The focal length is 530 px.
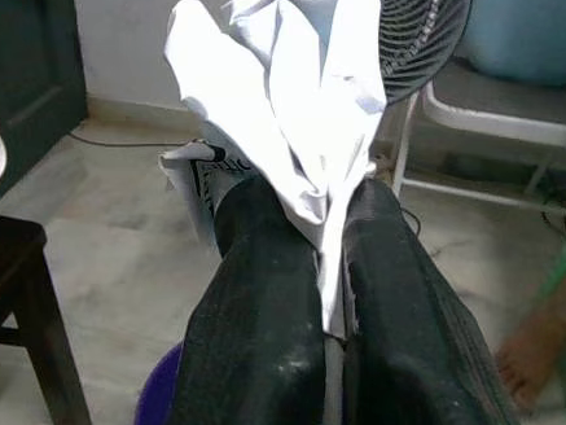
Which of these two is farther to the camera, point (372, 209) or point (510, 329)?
point (510, 329)

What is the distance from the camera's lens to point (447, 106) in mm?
999

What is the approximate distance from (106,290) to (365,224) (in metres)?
1.094

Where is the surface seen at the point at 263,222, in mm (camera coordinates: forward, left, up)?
(72, 3, -1)

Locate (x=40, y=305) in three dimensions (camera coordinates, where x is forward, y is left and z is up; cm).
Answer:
(66.7, 30.5, -11.6)

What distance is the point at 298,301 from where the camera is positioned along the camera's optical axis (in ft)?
0.202

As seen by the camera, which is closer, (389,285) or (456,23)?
(389,285)

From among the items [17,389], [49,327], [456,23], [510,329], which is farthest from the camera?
[510,329]

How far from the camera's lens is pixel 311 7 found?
0.301 ft

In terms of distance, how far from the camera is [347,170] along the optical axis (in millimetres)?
76

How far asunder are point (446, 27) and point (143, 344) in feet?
2.481

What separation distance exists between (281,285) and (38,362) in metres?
0.773

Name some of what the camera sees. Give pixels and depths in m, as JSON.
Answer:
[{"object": "crumpled white paper", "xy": [290, 117], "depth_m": 0.078}]

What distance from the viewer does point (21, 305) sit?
0.642 m

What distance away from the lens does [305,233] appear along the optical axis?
71mm

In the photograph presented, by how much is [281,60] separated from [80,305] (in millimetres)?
1072

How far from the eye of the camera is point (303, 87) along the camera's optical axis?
82mm

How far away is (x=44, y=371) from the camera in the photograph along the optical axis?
74.3 cm
